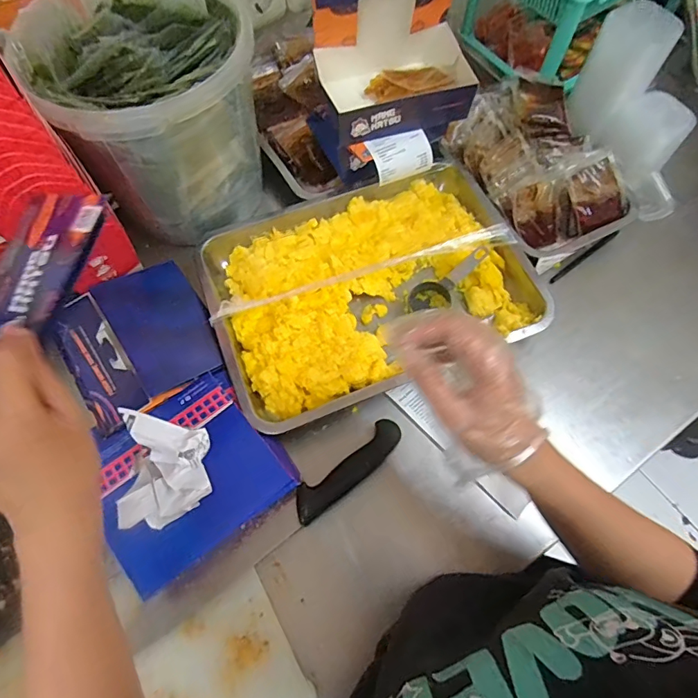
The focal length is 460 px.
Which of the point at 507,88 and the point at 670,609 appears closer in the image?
the point at 670,609

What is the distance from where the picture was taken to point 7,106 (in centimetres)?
35.6

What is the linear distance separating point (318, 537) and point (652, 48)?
732 millimetres

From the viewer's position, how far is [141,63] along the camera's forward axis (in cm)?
55.0

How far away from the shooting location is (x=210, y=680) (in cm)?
43.8

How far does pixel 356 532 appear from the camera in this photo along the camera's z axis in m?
0.51

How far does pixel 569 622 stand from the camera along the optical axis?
10.81 inches

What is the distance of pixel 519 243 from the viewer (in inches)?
23.32

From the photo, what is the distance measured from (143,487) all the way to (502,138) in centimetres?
63.9

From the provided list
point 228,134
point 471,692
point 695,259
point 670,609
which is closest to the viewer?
point 471,692

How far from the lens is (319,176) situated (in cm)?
71.0

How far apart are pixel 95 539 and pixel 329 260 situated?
41.1 centimetres

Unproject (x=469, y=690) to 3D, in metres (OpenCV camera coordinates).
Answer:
(0.066, 0.188, 0.255)

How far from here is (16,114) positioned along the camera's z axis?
364mm

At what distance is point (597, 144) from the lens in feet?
2.24

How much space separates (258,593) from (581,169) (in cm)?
65.4

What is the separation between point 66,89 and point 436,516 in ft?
2.15

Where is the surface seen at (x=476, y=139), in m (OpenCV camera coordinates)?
(0.183, -0.300, 0.660)

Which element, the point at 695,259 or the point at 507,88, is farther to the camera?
the point at 695,259

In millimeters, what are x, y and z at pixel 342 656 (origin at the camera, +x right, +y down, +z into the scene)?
(-7, 304, 456)

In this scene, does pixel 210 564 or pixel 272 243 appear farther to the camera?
pixel 272 243

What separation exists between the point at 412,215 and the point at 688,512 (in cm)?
128.3

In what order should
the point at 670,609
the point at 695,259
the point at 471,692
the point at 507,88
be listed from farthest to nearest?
the point at 695,259
the point at 507,88
the point at 670,609
the point at 471,692
